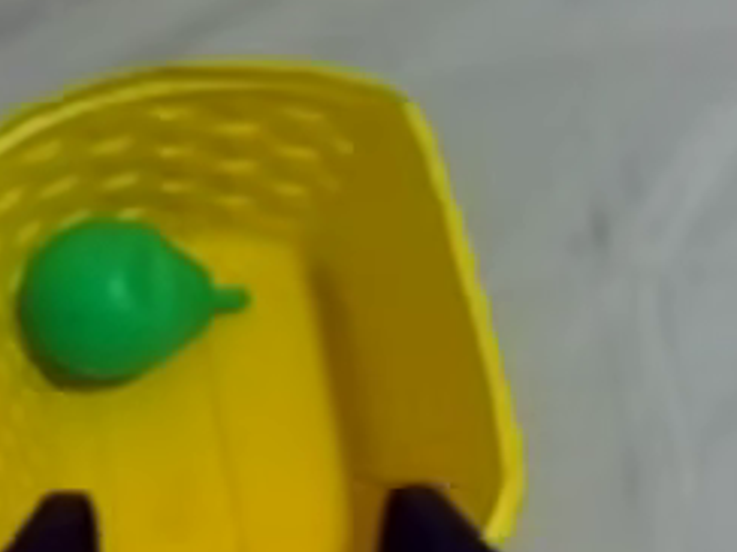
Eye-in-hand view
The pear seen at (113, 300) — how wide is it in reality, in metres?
Roughly 0.077 metres.
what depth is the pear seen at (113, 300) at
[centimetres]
Roughly 48.2 centimetres.
